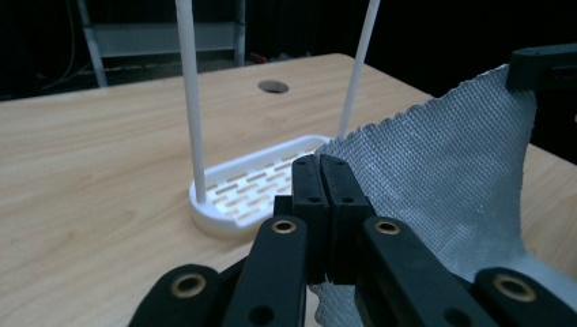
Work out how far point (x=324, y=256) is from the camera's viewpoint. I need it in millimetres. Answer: Estimated at 83 mm.
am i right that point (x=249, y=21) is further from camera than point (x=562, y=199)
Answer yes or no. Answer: yes
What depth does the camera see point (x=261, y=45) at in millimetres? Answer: 2273 mm or so.
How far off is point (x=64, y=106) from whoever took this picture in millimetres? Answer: Close to 352 mm.
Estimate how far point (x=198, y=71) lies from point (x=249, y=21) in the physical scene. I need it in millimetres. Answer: Around 546 mm, point to point.
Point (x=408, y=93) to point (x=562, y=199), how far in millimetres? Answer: Close to 275 mm.
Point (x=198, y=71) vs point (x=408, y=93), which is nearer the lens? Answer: point (x=408, y=93)
